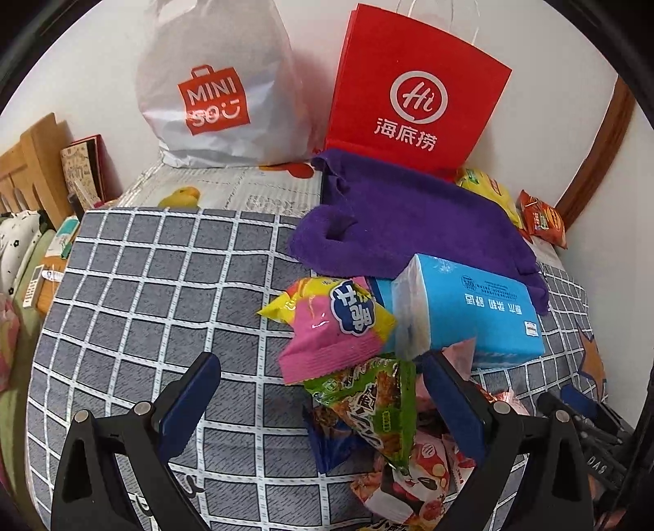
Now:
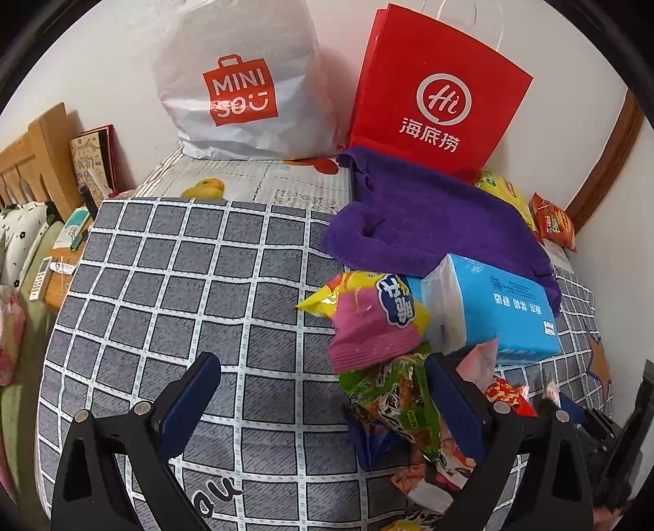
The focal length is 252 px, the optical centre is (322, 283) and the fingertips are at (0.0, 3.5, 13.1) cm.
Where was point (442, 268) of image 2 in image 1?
[410, 269]
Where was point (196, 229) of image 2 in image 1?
[170, 237]
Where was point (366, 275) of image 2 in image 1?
[322, 282]
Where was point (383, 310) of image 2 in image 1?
[336, 319]
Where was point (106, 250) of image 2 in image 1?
[89, 258]
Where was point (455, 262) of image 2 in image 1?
[423, 262]
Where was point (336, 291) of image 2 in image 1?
[294, 297]
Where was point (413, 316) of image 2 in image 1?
[373, 322]
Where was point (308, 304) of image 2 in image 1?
[269, 309]
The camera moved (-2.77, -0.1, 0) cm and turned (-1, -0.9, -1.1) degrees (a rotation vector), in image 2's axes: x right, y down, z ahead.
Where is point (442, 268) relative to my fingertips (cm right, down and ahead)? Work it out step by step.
Match in image 1: (410, 269)
Lens distortion: too large to triangulate
Depth ≈ 20.8 cm
Right of the camera ≈ 10.8 cm
Down from the camera ≈ -1.4 cm
Offset = (right, down, depth) − fingertips = (10.8, -1.4, 20.8) − (0.0, 3.5, 13.1) = (10.8, -4.9, 7.7) cm
Between the fingers? no
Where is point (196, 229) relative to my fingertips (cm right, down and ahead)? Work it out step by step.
Match in image 1: (170, 237)
Lens distortion: too large to triangulate
Depth ≈ 22.5 cm
Right of the camera ≈ -12.5 cm
Down from the camera ≈ -5.4 cm
Offset = (right, down, depth) − fingertips = (-12.5, -5.4, 22.5) − (0.0, 3.5, 13.1) = (-12.5, -8.9, 9.4) cm
Between the fingers? no
